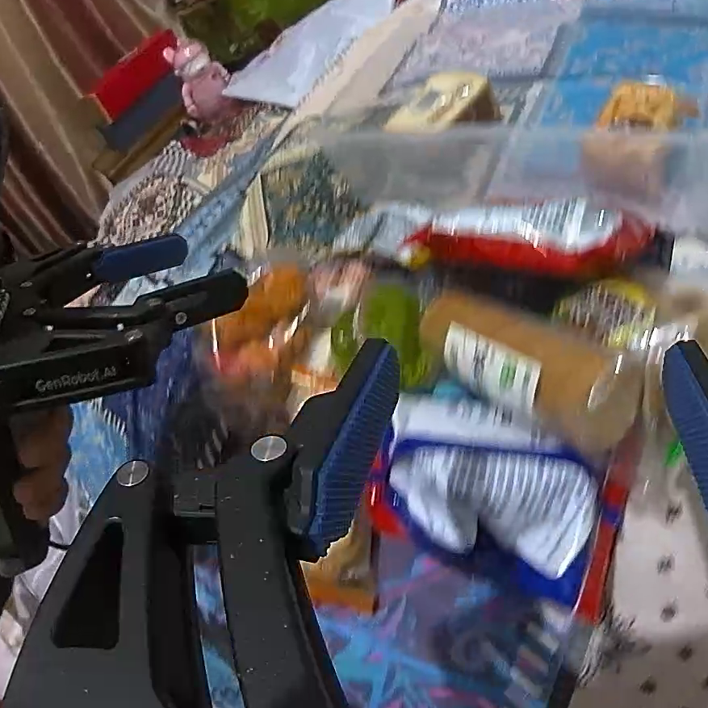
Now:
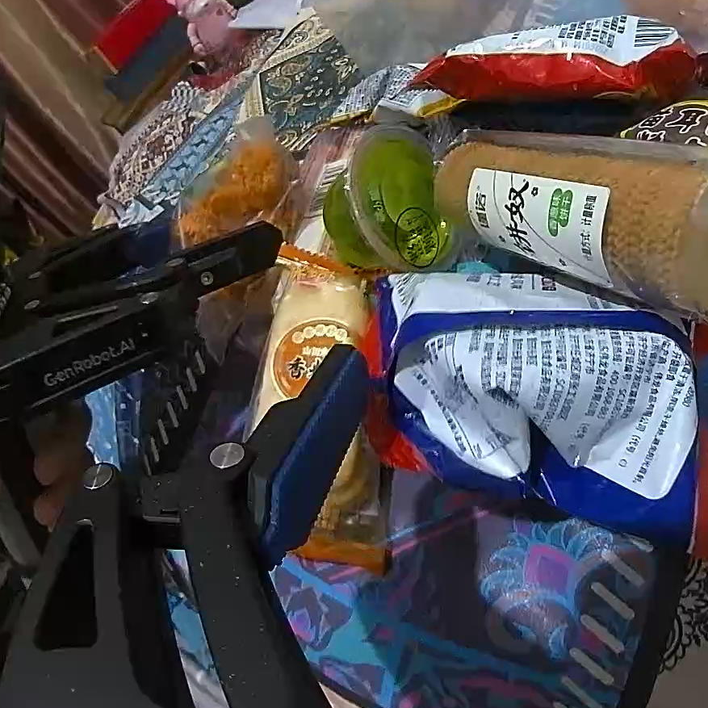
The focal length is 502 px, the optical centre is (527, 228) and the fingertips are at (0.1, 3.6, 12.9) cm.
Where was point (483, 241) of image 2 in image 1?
[454, 377]
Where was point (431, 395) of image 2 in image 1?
[414, 490]
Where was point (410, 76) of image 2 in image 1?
[401, 231]
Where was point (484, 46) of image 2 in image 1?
[463, 220]
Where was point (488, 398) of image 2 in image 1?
[450, 498]
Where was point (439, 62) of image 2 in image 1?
[426, 233]
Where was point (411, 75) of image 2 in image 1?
[401, 231]
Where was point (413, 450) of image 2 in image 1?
[399, 525]
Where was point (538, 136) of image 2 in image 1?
[498, 304]
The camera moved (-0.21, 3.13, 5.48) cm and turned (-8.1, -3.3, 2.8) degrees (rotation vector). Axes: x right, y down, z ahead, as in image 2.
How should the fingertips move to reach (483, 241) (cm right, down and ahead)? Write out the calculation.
Same point in image 1: (454, 377)
Lens distortion: too large to triangulate
Depth ~ 15.9 cm
Right of the camera = (x - centre x) * depth / focal length = (483 - 527) * 15.9 / 502 = -1.4 cm
Down from the camera = (y - centre y) * depth / focal length = (241 - 228) * 15.9 / 502 = 0.4 cm
From the fingertips = (right, down, depth) - fingertips = (-1.4, 0.4, 15.9) - (0.1, 3.6, 12.9) = (-1.5, -3.2, 3.0) cm
Between the fingers? no
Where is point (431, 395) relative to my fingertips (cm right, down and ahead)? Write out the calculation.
Same point in image 1: (414, 490)
Lens distortion: too large to triangulate
Depth ~ 11.1 cm
Right of the camera ~ -2.2 cm
Down from the camera ~ 3.9 cm
From the fingertips = (right, down, depth) - fingertips = (-2.2, 3.9, 11.1) - (0.1, 3.6, 12.9) = (-2.3, 0.3, -1.8) cm
Between the fingers? maybe
